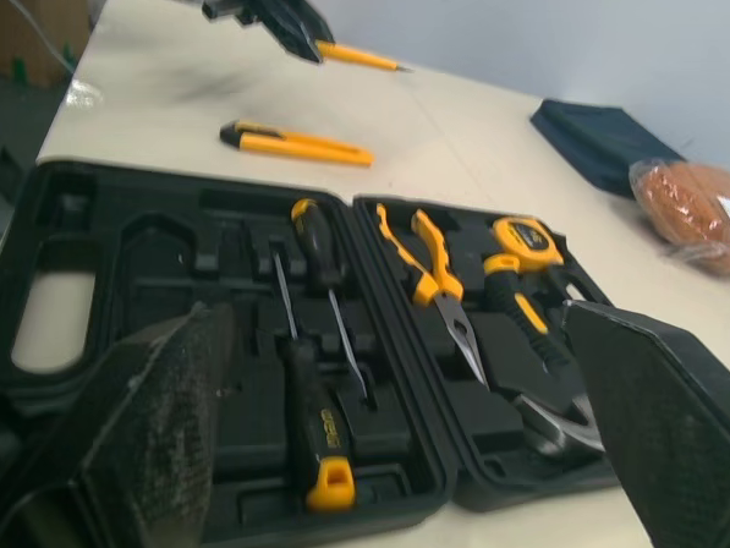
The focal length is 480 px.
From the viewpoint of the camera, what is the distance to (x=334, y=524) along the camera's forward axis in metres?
0.179

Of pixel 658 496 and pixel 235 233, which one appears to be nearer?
pixel 658 496

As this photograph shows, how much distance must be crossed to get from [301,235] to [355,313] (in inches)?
2.68

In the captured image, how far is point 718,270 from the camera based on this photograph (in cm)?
53.2

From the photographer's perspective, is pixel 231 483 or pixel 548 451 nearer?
pixel 231 483

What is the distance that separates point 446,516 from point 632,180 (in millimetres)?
500

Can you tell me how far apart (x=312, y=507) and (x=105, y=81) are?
0.402m

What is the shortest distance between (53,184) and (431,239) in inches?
9.40

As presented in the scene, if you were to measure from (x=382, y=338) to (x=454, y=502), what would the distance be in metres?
0.087

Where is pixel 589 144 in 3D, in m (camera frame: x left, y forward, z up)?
(-0.312, 0.659, 0.180)

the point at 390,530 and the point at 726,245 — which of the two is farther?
the point at 726,245

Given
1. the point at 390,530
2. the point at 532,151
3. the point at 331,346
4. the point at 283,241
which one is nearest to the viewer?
the point at 390,530

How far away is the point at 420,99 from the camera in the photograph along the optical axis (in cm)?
66.2

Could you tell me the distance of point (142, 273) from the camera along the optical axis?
0.257 metres

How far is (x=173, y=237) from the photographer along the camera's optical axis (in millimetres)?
284

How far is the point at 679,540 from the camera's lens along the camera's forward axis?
65mm

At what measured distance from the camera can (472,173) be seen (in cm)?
52.9

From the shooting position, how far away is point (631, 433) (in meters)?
0.075

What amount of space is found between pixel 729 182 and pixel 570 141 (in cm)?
20.2

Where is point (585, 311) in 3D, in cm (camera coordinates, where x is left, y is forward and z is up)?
(-4.1, 8.9, -0.7)

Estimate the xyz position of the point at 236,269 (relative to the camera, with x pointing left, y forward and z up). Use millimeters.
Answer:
(74, 280, 3)

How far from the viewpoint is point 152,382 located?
6.3cm

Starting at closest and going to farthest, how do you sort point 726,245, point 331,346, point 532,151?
point 331,346 < point 726,245 < point 532,151
